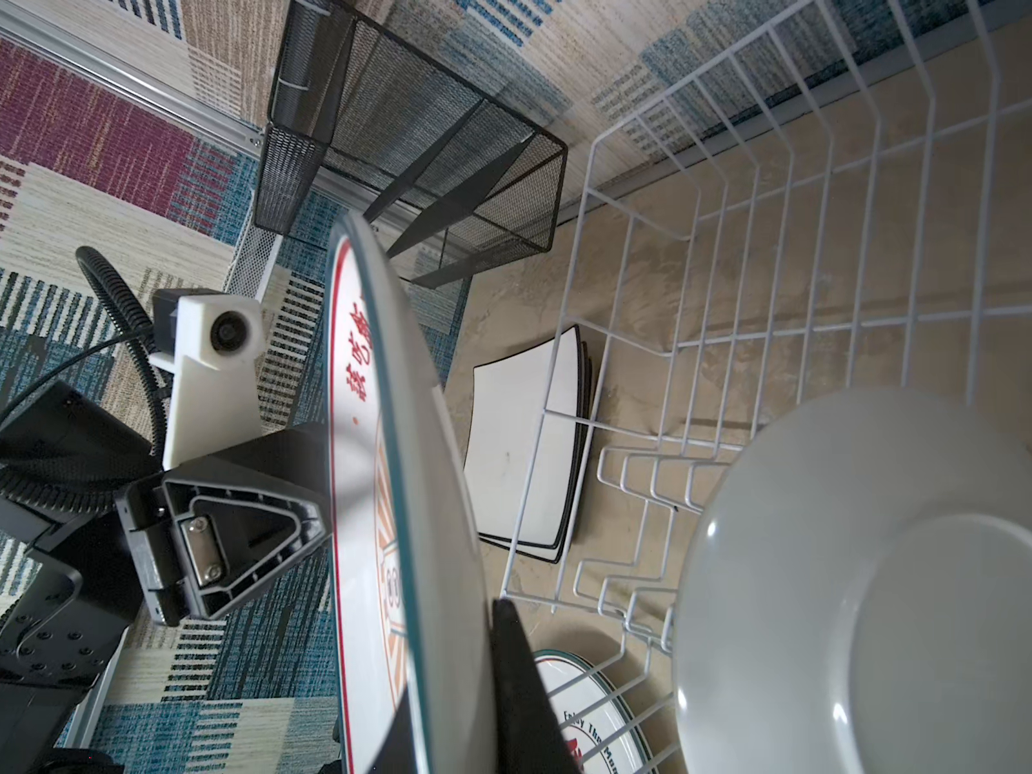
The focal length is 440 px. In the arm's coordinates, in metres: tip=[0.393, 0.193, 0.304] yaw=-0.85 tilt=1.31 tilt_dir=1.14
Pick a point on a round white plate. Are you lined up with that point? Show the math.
Round white plate: at (886, 624)
Where the gripper would land if lowered vertically: (754, 655)
Gap right in the image ≈ 0.030 m
Gap up in the image ≈ 0.007 m
Image right, in the arm's axes = (cos(yaw), sin(yaw)) = (cos(-0.85), sin(-0.85)) = (0.660, -0.751)
Image up, in the arm's axes = (-sin(yaw), cos(yaw)) = (0.751, 0.660)
Move = gap right × image right + gap up × image up = 0.030 × (0.660, -0.751) + 0.007 × (0.751, 0.660) = (0.025, -0.018) m
Goal = tip + move = (0.393, 0.193) + (0.025, -0.018) = (0.418, 0.175) m
Length of the move = √(0.025² + (-0.018)²) = 0.031 m
Lined up (within 0.02 m)? 0.031 ≥ 0.02, so no
